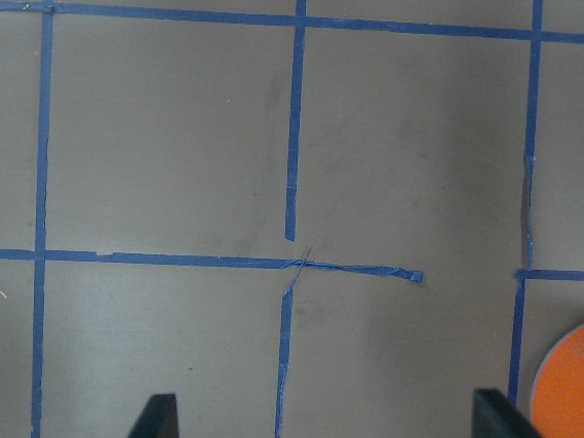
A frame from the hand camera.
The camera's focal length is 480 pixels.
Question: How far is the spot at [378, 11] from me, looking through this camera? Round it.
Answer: 47cm

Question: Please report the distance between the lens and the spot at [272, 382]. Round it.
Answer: 48cm

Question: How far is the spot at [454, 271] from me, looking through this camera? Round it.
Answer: 48cm

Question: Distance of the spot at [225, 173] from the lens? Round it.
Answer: 47cm

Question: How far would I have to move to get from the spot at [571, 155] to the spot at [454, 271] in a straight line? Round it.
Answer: 17cm

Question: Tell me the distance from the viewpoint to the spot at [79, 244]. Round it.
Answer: 46cm

